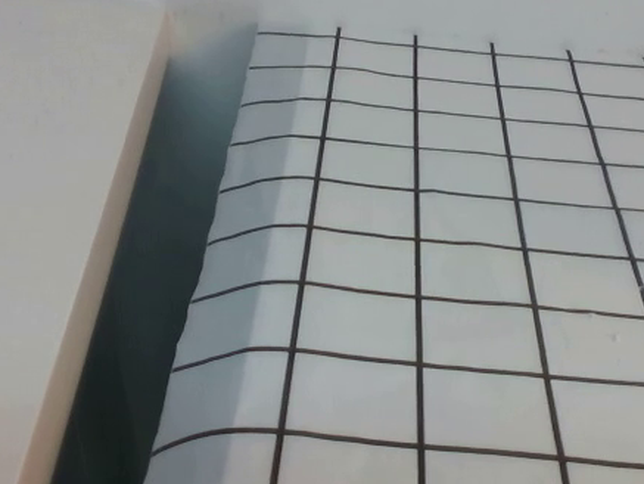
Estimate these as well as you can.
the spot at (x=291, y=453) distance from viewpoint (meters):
0.349
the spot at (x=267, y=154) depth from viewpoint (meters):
0.502
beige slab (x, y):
(x=3, y=261)
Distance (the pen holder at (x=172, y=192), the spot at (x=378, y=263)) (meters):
can't see any pen holder
